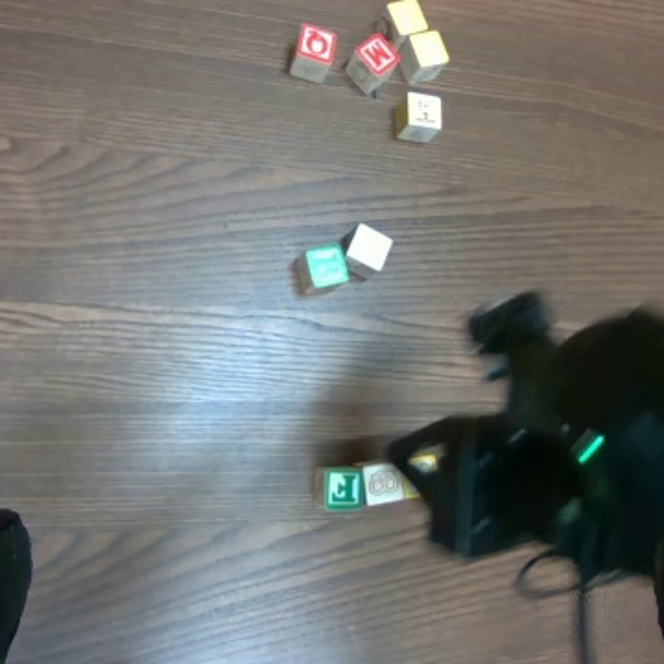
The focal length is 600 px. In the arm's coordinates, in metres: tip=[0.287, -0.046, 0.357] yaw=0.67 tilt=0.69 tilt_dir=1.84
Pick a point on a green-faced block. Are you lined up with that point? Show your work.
Green-faced block: pixel (327, 272)
Where the gripper would land if it went straight down: (178, 456)
Error right in the image ≈ 0.102 m
Error up in the image ≈ 0.141 m
Image right, in the arm's axes = (cos(yaw), sin(yaw)) = (cos(0.67), sin(0.67)) = (0.784, 0.621)
Image up, in the arm's axes = (-sin(yaw), cos(yaw)) = (-0.621, 0.784)
Move = error right * image right + error up * image up = 0.102 * (0.784, 0.621) + 0.141 * (-0.621, 0.784) = (-0.008, 0.174) m
Target = tip + move = (0.287, -0.046) + (-0.008, 0.174) = (0.279, 0.128) m
Length of the move = sqrt((-0.008)^2 + 0.174^2) = 0.174 m
Lined up (within 0.02 m)? 0.174 >= 0.02, so no
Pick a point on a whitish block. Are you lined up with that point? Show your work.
Whitish block: pixel (371, 248)
Where the gripper would land if it went straight down: (178, 456)
Error right in the image ≈ 0.138 m
Error up in the image ≈ 0.164 m
Image right, in the arm's axes = (cos(yaw), sin(yaw)) = (cos(0.67), sin(0.67)) = (0.784, 0.621)
Image up, in the arm's axes = (-sin(yaw), cos(yaw)) = (-0.621, 0.784)
Move = error right * image right + error up * image up = 0.138 * (0.784, 0.621) + 0.164 * (-0.621, 0.784) = (0.006, 0.214) m
Target = tip + move = (0.287, -0.046) + (0.006, 0.214) = (0.293, 0.168) m
Length of the move = sqrt(0.006^2 + 0.214^2) = 0.214 m
Lined up (within 0.02 m)? 0.214 >= 0.02, so no
